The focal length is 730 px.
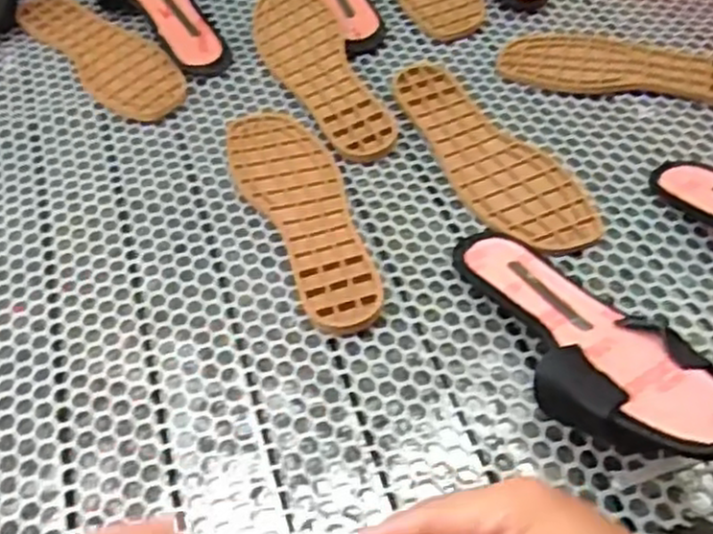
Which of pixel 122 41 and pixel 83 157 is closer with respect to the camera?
pixel 83 157

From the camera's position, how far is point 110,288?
57.2cm

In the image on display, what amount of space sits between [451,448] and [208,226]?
10.75 inches

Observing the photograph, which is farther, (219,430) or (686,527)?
(219,430)

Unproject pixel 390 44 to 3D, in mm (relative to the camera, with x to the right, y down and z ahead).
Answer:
(35, -234, 761)

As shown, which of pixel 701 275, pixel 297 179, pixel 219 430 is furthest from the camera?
pixel 297 179

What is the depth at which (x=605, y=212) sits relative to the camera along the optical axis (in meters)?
0.610

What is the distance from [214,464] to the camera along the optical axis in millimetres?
481

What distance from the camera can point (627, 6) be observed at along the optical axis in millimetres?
791

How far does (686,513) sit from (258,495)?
26.4 cm

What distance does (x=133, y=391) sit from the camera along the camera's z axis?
51.3 cm

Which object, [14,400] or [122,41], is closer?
[14,400]

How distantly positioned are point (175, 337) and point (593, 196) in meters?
0.365

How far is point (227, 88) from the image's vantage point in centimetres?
72.2

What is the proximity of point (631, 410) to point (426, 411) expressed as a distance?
13.8 centimetres

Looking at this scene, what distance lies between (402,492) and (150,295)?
0.246 meters

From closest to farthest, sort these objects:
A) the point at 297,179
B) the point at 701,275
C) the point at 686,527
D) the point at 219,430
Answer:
the point at 686,527, the point at 219,430, the point at 701,275, the point at 297,179

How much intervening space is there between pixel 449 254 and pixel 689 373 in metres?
0.202

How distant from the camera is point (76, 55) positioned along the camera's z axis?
2.448 feet

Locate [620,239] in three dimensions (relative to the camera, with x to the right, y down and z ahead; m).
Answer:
(0.213, -0.023, 0.594)

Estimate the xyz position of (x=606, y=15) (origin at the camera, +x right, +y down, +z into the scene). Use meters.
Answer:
(0.268, -0.270, 0.783)

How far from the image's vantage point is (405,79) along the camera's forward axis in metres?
0.713

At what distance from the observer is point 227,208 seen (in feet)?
2.046
